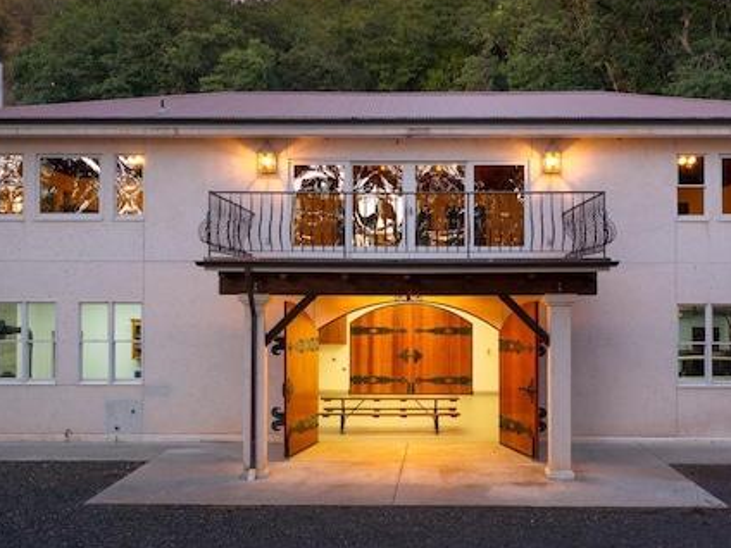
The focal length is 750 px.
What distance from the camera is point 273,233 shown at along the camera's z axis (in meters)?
12.8

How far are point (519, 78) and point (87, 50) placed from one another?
21677mm

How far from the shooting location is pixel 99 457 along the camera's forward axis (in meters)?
11.8

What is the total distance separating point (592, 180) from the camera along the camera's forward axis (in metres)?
12.5

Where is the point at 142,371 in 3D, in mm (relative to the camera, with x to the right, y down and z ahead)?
(-3743, 1641, 12863)

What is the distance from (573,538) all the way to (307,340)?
19.0 feet

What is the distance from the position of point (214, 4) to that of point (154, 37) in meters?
5.16

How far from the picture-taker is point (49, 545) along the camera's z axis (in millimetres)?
7817

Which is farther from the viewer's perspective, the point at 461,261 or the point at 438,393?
the point at 438,393

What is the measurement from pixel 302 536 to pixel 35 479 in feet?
15.2

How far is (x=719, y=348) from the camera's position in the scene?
40.5ft

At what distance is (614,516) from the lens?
8580 millimetres

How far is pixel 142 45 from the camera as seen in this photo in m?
37.7

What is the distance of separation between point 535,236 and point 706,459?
437 cm

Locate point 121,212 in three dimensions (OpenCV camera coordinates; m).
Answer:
(-4.14, -1.04, 13.09)

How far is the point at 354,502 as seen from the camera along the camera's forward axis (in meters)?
9.22

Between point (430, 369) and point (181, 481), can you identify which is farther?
point (430, 369)

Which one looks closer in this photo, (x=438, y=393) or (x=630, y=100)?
(x=630, y=100)

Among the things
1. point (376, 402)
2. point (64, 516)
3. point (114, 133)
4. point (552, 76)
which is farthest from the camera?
point (552, 76)

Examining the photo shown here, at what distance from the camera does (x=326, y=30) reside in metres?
45.9

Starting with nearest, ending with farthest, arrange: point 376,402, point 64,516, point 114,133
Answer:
point 64,516
point 114,133
point 376,402

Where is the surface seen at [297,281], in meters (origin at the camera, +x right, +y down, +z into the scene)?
(-0.95, 0.11, 10.66)

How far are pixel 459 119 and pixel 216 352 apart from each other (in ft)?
18.3
